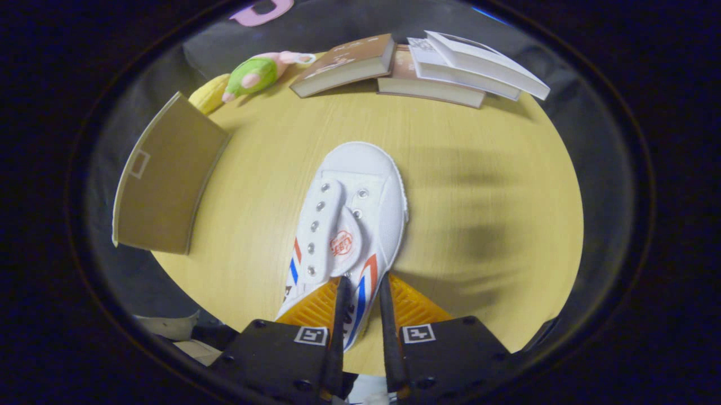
[request] Distance of the spot at pixel (393, 338) from the lens? (Unit: inches) Digits only.
[reply] 2.6
[request] Distance of the spot at pixel (297, 324) from the lens? (Unit: inches) Digits only.
[reply] 3.0
[request] Distance of the spot at pixel (443, 265) from the lens? (Unit: inches) Digits only.
[reply] 6.8
[request] Distance of the spot at pixel (326, 230) from the lens? (Unit: inches) Digits only.
[reply] 5.7
